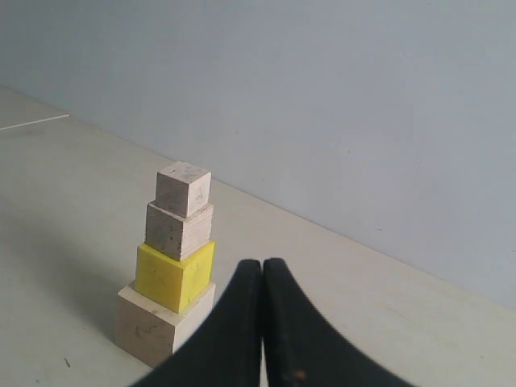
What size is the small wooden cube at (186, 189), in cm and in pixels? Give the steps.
Real size ~ 5.5 cm
Endpoints: (155, 186), (209, 192)
Size in the image = sqrt((209 - 155)**2 + (192 - 186)**2) = 54 px
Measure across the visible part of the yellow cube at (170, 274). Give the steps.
Real size ~ 8.2 cm
Endpoints: (136, 271), (209, 278)
Size in the image = sqrt((209 - 136)**2 + (278 - 271)**2) = 73 px
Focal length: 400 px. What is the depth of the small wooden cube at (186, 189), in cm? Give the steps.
Distance = focal length * real size / size in the image = 400 * 5.5 / 54 = 40.7 cm
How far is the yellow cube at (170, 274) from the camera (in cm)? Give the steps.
Distance = focal length * real size / size in the image = 400 * 8.2 / 73 = 44.9 cm
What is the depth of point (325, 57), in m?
0.695
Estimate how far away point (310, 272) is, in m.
0.664
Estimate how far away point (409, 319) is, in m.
0.600
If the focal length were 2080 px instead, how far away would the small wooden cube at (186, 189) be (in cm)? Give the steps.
Distance = focal length * real size / size in the image = 2080 * 5.5 / 54 = 211.9 cm
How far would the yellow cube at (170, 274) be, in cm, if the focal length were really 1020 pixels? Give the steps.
Distance = focal length * real size / size in the image = 1020 * 8.2 / 73 = 114.6 cm
